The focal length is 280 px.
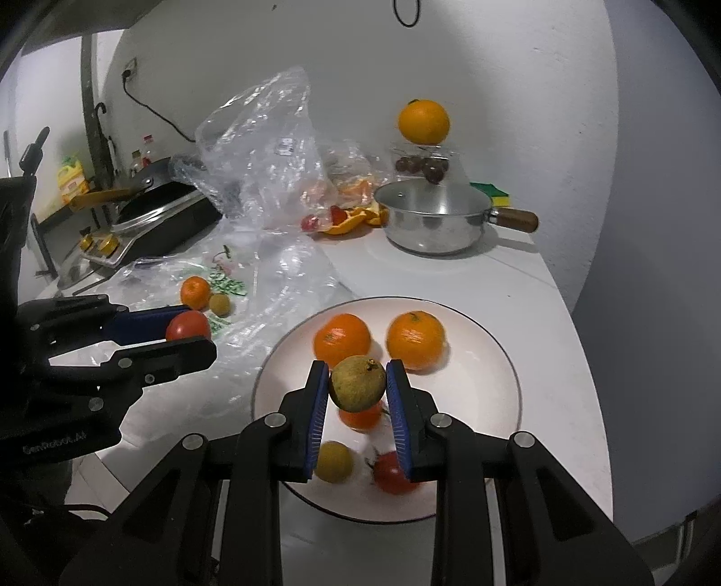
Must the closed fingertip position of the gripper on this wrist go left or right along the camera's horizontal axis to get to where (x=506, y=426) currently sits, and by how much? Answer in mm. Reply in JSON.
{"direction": "right", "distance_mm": 90}

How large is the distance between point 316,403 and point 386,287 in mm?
224

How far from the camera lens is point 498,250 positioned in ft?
1.161

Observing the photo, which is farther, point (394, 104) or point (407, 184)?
point (394, 104)

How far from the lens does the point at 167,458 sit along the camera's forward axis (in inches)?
2.12

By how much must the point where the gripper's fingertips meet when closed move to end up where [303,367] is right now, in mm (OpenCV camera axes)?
(-42, 19, 80)

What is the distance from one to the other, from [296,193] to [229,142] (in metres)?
0.139

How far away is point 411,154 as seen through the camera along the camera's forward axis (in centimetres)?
47.4

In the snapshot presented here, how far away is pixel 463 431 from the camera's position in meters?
0.071

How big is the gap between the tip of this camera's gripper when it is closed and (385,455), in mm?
55

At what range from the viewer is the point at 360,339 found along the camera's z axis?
191 millimetres

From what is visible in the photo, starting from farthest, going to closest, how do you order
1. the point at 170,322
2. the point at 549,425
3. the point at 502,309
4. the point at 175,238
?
the point at 175,238 → the point at 502,309 → the point at 549,425 → the point at 170,322

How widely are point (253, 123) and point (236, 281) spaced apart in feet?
0.791

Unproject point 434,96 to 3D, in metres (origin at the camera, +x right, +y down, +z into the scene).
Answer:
(0.167, -0.423, 0.465)

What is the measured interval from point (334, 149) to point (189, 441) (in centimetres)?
48.3

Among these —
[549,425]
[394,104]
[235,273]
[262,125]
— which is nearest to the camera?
[549,425]

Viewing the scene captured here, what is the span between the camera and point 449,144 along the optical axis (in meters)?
0.522

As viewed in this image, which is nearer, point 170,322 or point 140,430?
point 170,322

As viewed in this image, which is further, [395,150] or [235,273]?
[395,150]

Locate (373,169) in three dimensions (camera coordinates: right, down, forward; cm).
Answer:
(3.3, -22.8, 47.0)

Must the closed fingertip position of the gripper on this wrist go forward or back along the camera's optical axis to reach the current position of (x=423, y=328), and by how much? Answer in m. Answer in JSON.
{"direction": "forward", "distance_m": 0.057}

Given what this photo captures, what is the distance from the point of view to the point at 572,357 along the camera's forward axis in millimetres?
195

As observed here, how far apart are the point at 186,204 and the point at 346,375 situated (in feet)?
1.626

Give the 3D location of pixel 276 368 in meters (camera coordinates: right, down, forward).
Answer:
(-0.059, 0.053, 0.194)

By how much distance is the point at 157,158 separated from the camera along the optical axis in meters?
0.658

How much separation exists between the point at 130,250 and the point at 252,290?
25.5cm

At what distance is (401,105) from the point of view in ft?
1.630
